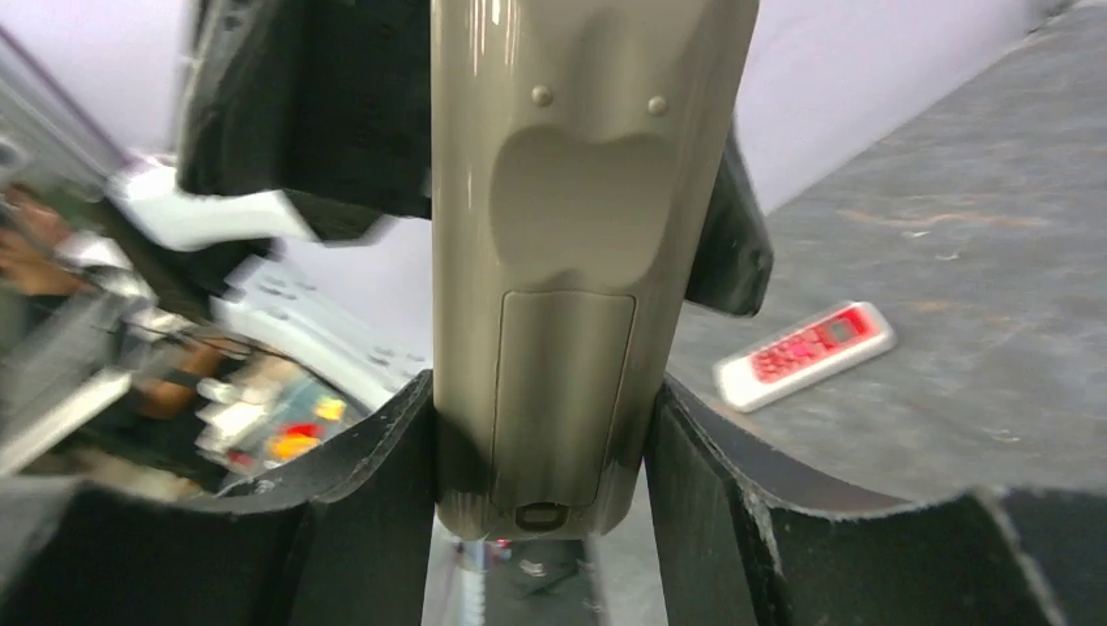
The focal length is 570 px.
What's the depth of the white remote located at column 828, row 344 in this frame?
45 centimeters

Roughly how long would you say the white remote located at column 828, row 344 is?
14 centimeters

